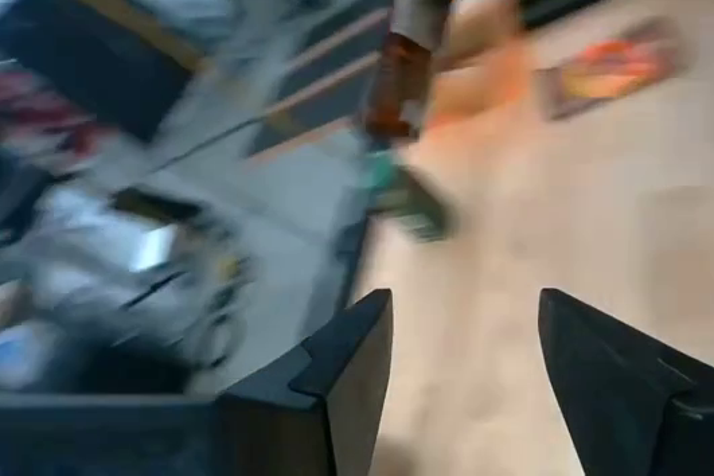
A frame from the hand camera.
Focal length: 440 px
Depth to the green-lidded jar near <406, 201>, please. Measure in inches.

16.4 inches

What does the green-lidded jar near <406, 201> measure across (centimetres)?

4.8 centimetres

